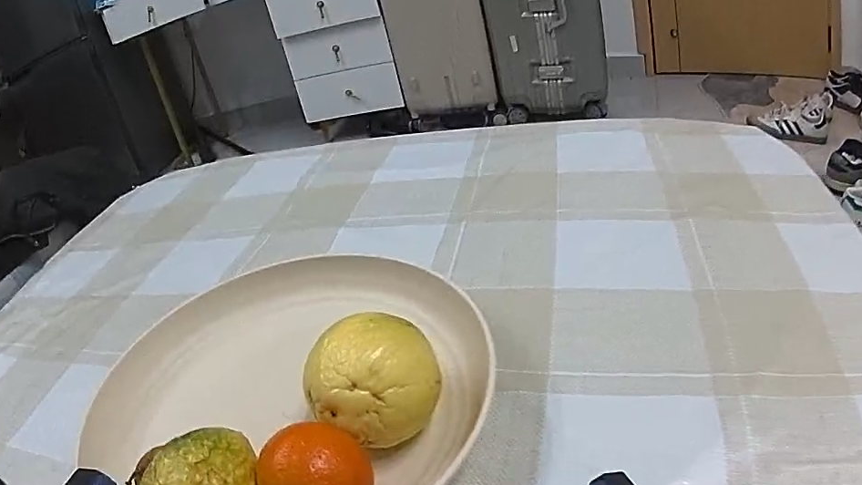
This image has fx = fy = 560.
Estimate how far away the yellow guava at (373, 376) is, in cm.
23.1
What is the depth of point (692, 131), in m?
0.426
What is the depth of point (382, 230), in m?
0.409
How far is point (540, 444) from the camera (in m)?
0.229
